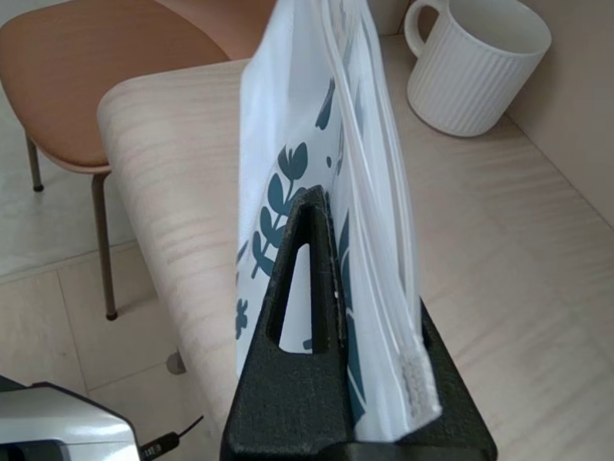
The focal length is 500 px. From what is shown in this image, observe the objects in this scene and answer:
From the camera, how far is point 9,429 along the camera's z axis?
0.596 meters

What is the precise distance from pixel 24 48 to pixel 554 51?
814 mm

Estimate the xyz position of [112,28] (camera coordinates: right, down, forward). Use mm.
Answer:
(-356, -369, 876)

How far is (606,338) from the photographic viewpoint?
1.145ft

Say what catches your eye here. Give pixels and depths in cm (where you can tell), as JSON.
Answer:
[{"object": "bag", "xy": [293, 95]}, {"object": "ribbed white mug", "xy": [474, 59], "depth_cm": 38.4}]

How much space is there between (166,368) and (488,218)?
81.3 cm

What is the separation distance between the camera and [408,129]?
44.2 centimetres

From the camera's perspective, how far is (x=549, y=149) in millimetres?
451

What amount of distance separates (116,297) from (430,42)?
909 mm

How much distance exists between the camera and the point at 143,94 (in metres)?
0.405

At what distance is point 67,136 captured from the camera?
2.404 feet

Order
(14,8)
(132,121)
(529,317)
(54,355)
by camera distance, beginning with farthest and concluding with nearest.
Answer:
(14,8)
(54,355)
(132,121)
(529,317)

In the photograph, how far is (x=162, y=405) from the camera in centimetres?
97.8

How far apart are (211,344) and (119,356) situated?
817 mm

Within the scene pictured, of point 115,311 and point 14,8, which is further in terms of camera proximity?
point 14,8

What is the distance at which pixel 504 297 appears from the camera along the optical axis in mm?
357

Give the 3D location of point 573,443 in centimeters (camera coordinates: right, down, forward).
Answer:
(15.7, 12.6, 29.9)
